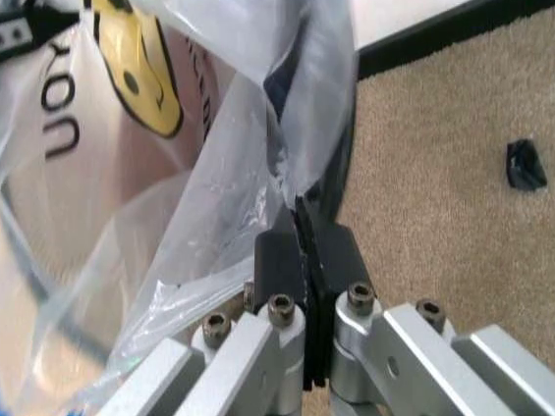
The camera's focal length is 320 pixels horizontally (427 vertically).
which nearer the spot at pixel <28, 109> vs the spot at pixel <381, 28>: The spot at pixel <28, 109>
depth reading for the spot at pixel <422, 141>: 49.4 cm
the spot at pixel <393, 234> depth value: 47.0 cm
the spot at pixel <28, 82> depth value: 20.5 cm
extra camera distance the spot at pixel <547, 4> compared to the spot at pixel <3, 145>: 24.7 cm
